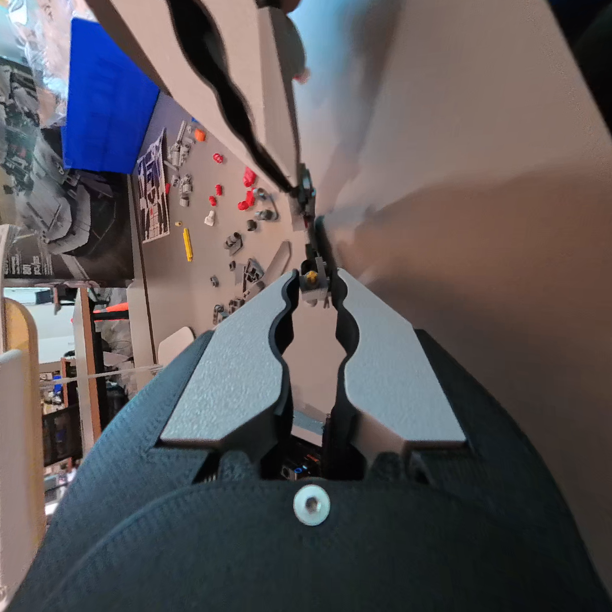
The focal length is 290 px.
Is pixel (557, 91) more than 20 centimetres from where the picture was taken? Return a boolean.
false
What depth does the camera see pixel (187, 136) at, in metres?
Roughly 0.364 metres.
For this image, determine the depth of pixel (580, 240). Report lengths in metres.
It's 0.100 metres away.
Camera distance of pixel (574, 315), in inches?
Roughly 4.0 inches.
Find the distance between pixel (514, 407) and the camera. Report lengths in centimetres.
Approximately 11.8 centimetres.
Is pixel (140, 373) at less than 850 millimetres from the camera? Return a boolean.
true
